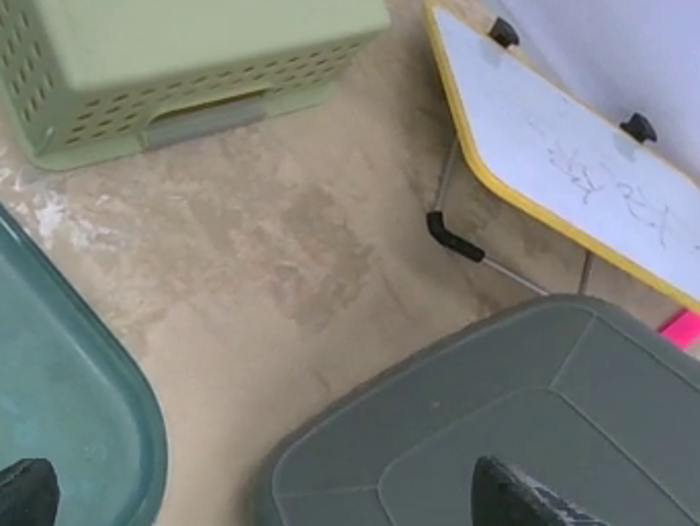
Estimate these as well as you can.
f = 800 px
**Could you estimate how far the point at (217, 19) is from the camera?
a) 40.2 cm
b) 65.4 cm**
a)

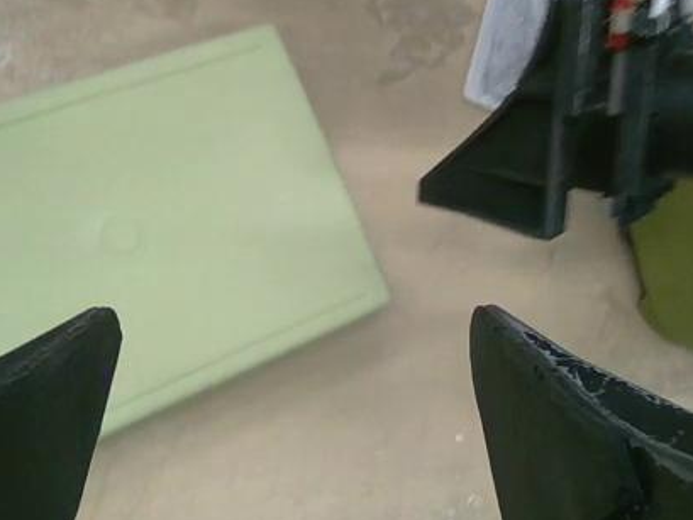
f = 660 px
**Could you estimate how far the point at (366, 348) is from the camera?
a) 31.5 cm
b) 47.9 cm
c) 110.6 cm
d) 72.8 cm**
b)

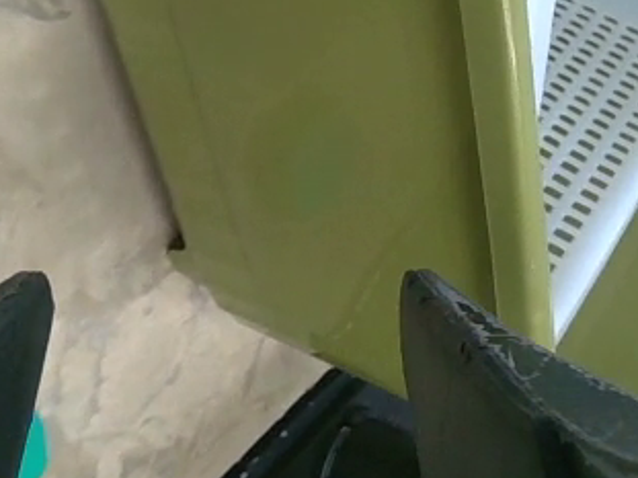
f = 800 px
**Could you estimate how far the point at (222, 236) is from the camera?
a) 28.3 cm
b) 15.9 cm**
a)

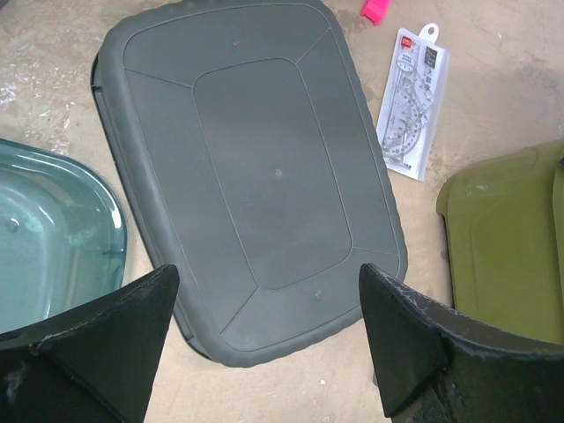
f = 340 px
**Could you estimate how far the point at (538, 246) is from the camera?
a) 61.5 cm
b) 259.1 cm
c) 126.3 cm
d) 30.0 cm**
d)

